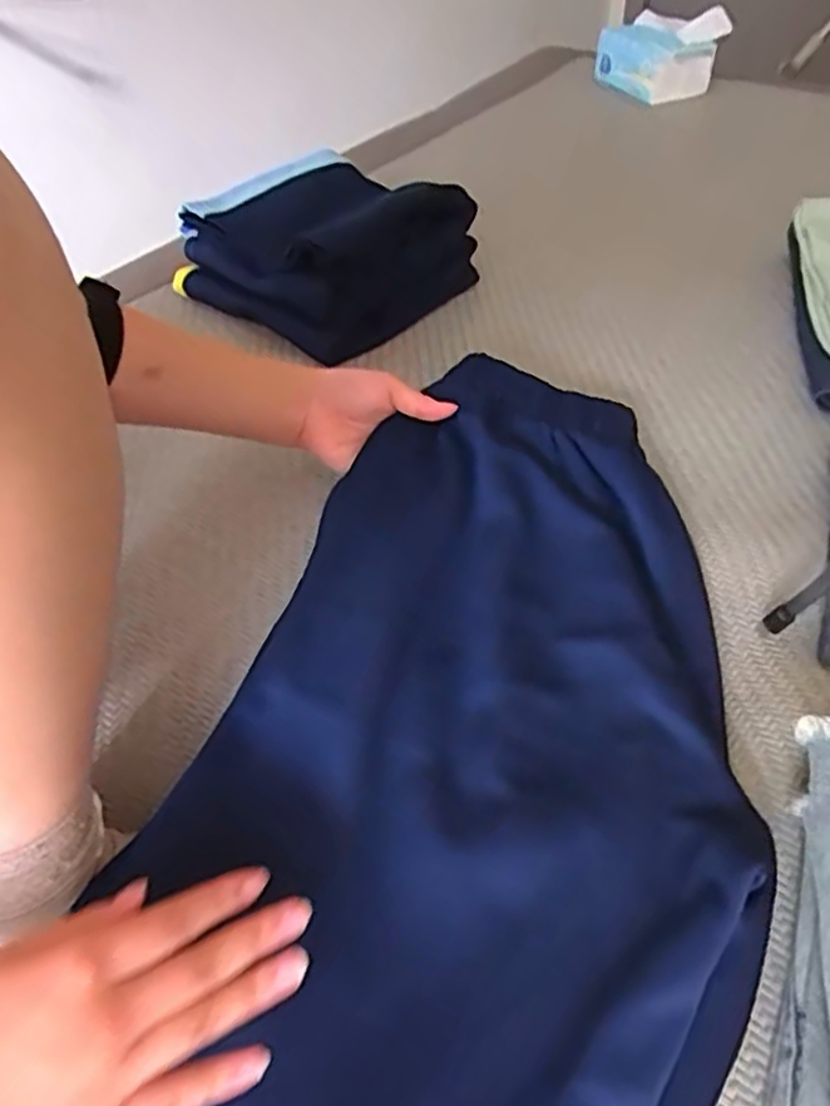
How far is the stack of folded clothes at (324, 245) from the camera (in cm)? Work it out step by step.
Edge pixels: (173, 279), (478, 279)
Physical size ≈ 29.0 cm
Size in pixels = 478 - 173 = 305 px
Focal length ≈ 750 px
Depth = focal length * physical size / size in pixels = 750 * 29.0 / 305 = 71.3 cm
